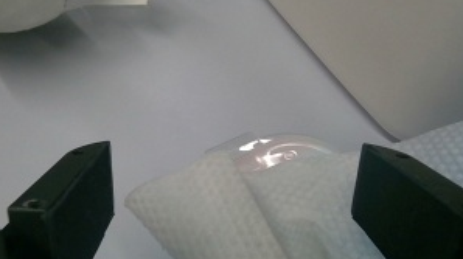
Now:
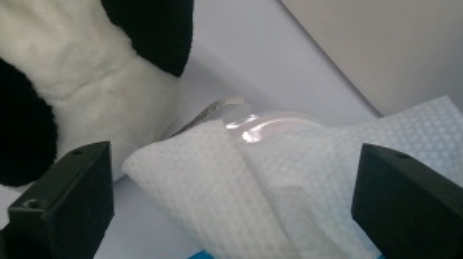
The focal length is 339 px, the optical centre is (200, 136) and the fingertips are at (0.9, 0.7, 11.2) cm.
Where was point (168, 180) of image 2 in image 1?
[173, 219]
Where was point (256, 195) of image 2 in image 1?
[266, 236]
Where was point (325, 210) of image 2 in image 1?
[340, 245]
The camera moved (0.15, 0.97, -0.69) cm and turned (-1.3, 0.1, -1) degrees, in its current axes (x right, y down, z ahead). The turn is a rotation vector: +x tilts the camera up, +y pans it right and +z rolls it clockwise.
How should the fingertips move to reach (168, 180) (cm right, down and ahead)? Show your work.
In image 1: (173, 219)
Lens distortion: small
With the camera's turn undone = (173, 219) rotated by (1.3, -0.1, 1) degrees = (171, 210)
Disparity in y = 210 - 180 = 30 px
Pixels from centre = 210 - 136 = 74 px
Depth = (focal length · move down - pixels from centre · move ahead) / disparity = (339 · 0.97 - 74 · (-0.69)) / 30 = (328.83 - (-51.06)) / 30 = 379.89 / 30 = 12.7 cm
Right of the camera = (x - centre x) · depth / focal length = (168 - 200) · 12.7 / 339 = -1.2 cm
Down from the camera = (y - centre y) · depth / focal length = (180 - 136) · 12.7 / 339 = 1.6 cm
Offset = (right, down, depth) - fingertips = (-1.2, 1.6, 12.7) - (0.9, 0.7, 11.2) = (-2.1, 0.9, 1.5) cm
Between the fingers? maybe
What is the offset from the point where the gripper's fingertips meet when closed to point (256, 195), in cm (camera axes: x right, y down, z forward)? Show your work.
In image 1: (266, 236)
Lens distortion: small
With the camera's turn undone = (266, 236) rotated by (1.3, -0.1, 1) degrees = (263, 229)
Disparity in y = 229 - 195 = 34 px
Pixels from centre = 229 - 136 = 93 px
Depth = (focal length · move down - pixels from centre · move ahead) / disparity = (339 · 0.97 - 93 · (-0.69)) / 34 = (328.83 - (-64.17)) / 34 = 393 / 34 = 11.6 cm
Right of the camera = (x - centre x) · depth / focal length = (256 - 200) · 11.6 / 339 = 1.9 cm
Down from the camera = (y - centre y) · depth / focal length = (195 - 136) · 11.6 / 339 = 2.0 cm
Offset = (right, down, depth) - fingertips = (1.9, 2.0, 11.6) - (0.9, 0.7, 11.2) = (1.0, 1.3, 0.4) cm
Between the fingers? maybe
